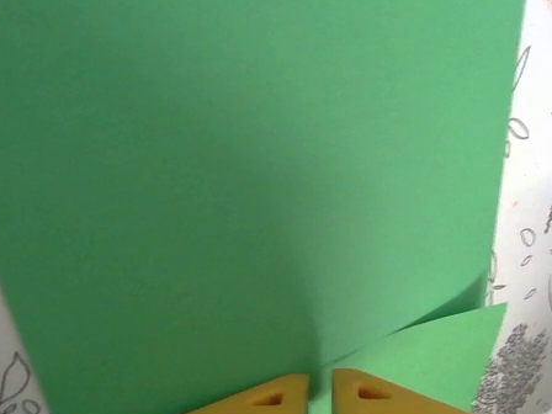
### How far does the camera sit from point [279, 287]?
about 8.2 cm

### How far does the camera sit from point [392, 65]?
about 8.2 cm

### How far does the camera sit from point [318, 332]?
about 9.1 cm

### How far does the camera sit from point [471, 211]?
about 10.9 cm

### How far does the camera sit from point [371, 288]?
about 9.6 cm

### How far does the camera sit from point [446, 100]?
about 9.3 cm

